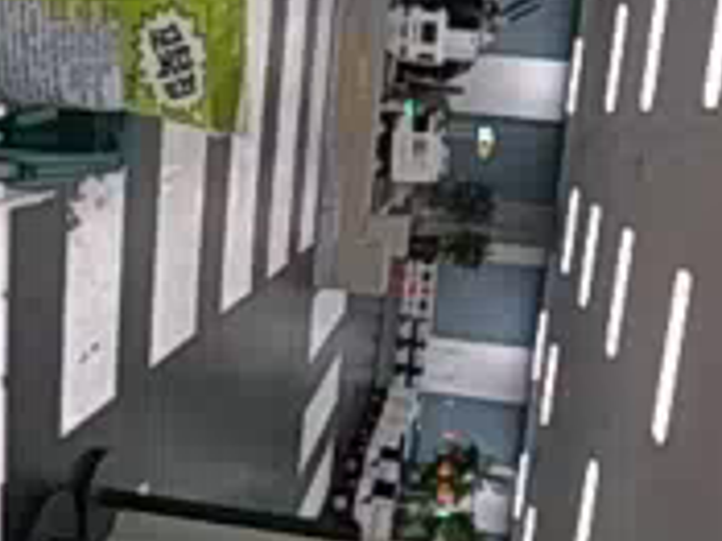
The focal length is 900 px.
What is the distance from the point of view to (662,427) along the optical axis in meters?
6.504

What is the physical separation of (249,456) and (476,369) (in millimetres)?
9337

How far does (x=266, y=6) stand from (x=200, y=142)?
1.154m

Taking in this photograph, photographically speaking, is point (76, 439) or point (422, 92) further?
point (422, 92)

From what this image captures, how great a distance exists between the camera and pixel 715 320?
5598 millimetres

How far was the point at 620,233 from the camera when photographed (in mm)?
9033

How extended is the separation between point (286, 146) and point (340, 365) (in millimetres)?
4165

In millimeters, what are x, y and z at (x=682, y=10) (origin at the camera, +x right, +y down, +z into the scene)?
(2636, -2141, 7425)

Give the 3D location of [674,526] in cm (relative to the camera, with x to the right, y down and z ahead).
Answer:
(203.9, 167.1, 593.2)

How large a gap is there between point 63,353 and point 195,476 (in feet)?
5.758

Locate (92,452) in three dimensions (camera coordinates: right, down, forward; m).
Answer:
(-0.874, 0.592, 2.882)

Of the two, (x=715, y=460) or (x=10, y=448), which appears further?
(x=715, y=460)

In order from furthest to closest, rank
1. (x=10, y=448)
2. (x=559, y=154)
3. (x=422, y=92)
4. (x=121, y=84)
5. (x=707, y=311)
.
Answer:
(x=559, y=154) > (x=422, y=92) > (x=707, y=311) > (x=10, y=448) > (x=121, y=84)

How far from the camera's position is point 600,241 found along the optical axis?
33.509 feet

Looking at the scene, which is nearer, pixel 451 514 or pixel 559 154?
pixel 451 514

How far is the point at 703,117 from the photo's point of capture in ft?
21.167

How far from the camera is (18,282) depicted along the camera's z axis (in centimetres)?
226.1

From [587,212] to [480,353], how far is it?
3585 millimetres

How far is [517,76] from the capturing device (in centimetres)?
1400.5

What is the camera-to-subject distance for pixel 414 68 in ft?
32.844

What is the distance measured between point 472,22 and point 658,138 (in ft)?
9.290

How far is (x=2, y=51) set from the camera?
43.3cm

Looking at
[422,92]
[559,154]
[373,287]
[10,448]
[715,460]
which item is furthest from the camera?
[559,154]
